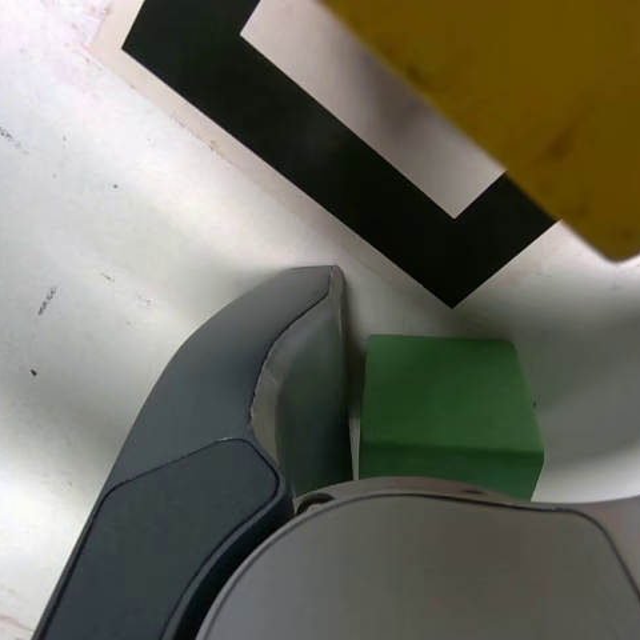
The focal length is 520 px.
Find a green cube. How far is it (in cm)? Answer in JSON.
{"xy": [446, 407], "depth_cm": 12.1}
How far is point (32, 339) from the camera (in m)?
0.157
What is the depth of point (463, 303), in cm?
13.6
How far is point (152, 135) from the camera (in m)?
0.117
